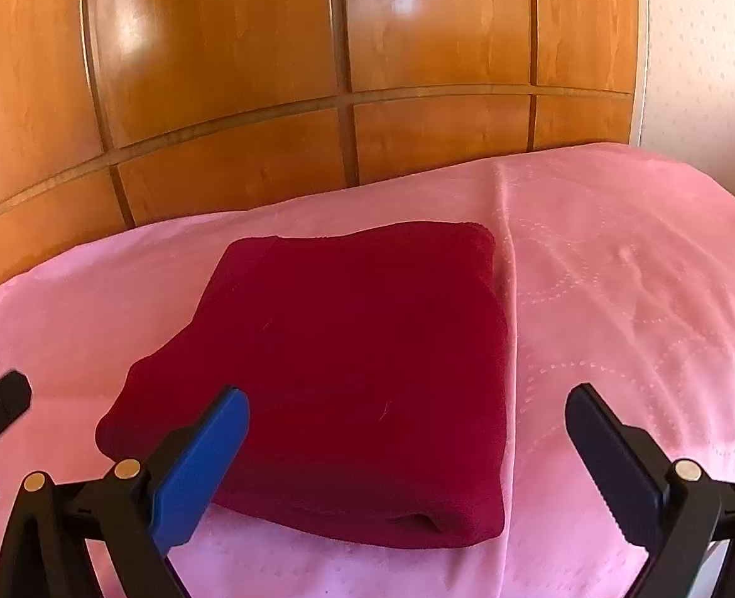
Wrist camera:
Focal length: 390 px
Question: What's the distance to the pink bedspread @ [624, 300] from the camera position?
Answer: 29.2 centimeters

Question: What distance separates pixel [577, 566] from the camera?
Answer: 14.0 centimeters

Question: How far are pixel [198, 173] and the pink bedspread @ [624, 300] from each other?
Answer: 55.6 centimeters

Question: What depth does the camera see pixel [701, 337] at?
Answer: 24.3 centimeters

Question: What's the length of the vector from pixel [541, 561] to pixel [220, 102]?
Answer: 58.3 centimeters

